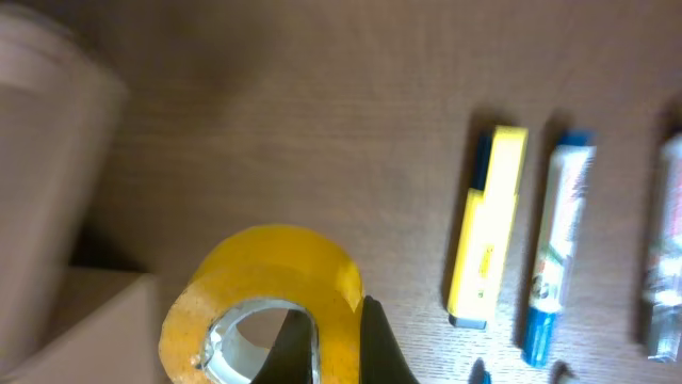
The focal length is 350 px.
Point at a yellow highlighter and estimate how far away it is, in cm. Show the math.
Pixel: (487, 223)
Edges: (467, 327), (505, 126)
Apparent size = sqrt((505 - 467)**2 + (327 - 126)**2) = 205 px
Actual size ~ 11.7 cm
Depth = focal length * actual size / apparent size = 350 * 11.7 / 205 = 20.0 cm
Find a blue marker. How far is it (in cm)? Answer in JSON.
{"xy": [555, 251], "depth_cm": 18.9}
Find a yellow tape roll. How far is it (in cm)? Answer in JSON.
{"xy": [266, 283], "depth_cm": 8.6}
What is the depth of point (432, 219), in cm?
20.4
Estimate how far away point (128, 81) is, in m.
0.198
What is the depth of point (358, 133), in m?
0.196
